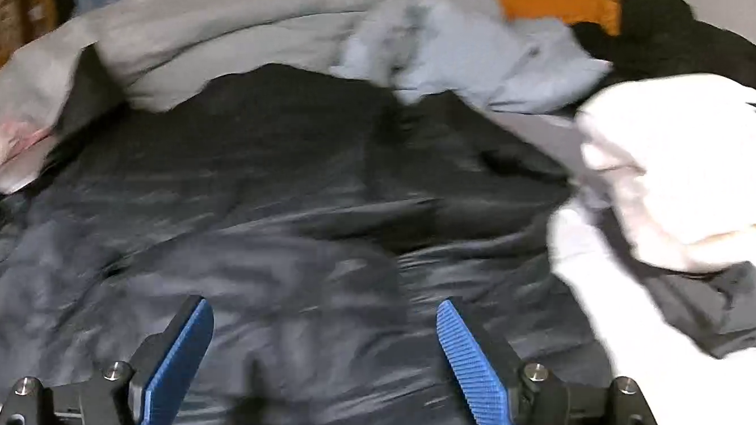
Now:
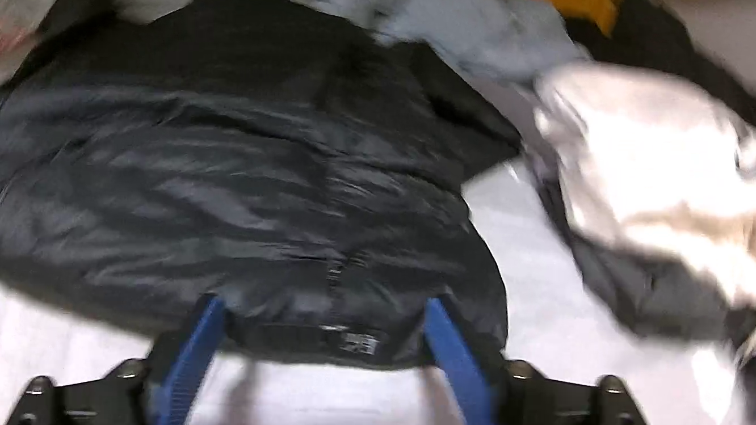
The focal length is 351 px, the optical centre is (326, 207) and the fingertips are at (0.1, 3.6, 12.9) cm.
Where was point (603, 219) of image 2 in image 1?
[669, 244]
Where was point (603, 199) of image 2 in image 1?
[665, 224]
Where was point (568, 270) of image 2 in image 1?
[649, 310]
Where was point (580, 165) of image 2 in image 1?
[640, 190]
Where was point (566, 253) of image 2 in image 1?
[642, 291]
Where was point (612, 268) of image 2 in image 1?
[688, 296]
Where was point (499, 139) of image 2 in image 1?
[549, 181]
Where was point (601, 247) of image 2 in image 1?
[671, 273]
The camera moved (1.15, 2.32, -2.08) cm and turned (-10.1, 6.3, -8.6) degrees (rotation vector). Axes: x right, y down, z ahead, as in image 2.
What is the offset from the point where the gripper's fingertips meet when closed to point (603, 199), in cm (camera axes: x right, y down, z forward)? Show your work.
In image 1: (665, 224)
Lens distortion: too large to triangulate
Depth ≈ 19.6 cm
Right of the camera ≈ 20.2 cm
Down from the camera ≈ -0.6 cm
From the fingertips = (right, down, depth) − fingertips = (20.2, -0.6, 19.6) − (0.1, 3.6, 12.9) = (20.1, -4.2, 6.7) cm
Between the fingers? no
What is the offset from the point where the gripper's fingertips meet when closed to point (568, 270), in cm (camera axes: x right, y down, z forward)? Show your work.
In image 1: (649, 310)
Lens distortion: too large to triangulate
Depth ≈ 22.4 cm
Right of the camera ≈ 19.1 cm
Down from the camera ≈ 5.0 cm
From the fingertips = (right, down, depth) − fingertips = (19.1, 5.0, 22.4) − (0.1, 3.6, 12.9) = (19.0, 1.4, 9.5) cm
Between the fingers? no
